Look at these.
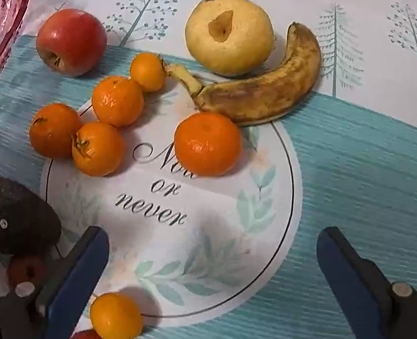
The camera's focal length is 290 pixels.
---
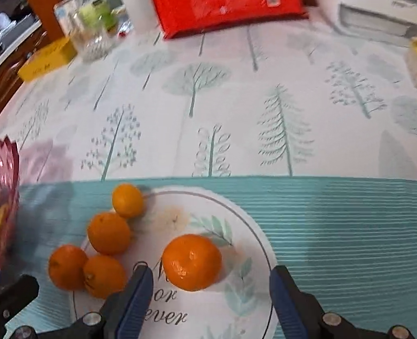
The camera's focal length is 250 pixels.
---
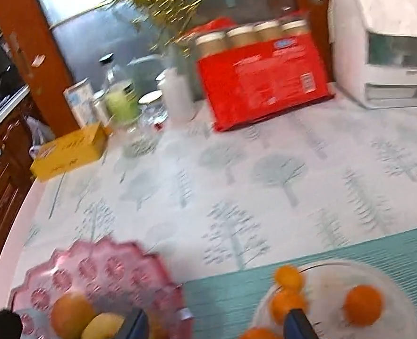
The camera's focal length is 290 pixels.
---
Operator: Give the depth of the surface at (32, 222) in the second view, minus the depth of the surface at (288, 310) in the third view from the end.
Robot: 9.1 centimeters.
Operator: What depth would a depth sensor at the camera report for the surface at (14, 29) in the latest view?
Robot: 56.9 centimeters.
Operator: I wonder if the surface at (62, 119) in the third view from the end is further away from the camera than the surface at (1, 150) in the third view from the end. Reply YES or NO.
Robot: NO.
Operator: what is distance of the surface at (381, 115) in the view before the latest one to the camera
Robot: 26.2 centimeters.
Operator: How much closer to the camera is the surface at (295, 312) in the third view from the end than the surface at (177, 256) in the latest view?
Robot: 20.8 centimeters.
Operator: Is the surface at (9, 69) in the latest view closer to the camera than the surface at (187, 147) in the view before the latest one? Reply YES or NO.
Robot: NO.
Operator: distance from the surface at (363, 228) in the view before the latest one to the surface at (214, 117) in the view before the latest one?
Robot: 20.5 centimeters.
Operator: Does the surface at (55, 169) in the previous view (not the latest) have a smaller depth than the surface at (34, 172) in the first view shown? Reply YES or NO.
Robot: NO.
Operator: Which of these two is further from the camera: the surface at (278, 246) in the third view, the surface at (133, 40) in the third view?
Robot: The surface at (133, 40) in the third view.
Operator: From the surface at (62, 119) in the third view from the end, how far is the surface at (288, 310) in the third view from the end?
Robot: 21.1 centimeters.
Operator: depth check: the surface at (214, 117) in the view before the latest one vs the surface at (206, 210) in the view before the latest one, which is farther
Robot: The surface at (214, 117) in the view before the latest one.
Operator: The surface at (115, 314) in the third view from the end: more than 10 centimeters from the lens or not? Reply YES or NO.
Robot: YES.
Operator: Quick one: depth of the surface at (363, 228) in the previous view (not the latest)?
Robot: 19.2 centimeters.
